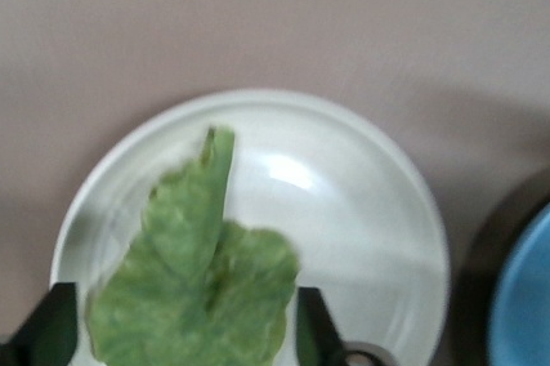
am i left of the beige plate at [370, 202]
Yes.
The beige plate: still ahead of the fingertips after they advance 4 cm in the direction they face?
Yes.
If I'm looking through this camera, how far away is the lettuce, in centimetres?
About 25.2 cm.
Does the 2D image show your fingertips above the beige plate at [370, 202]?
No.
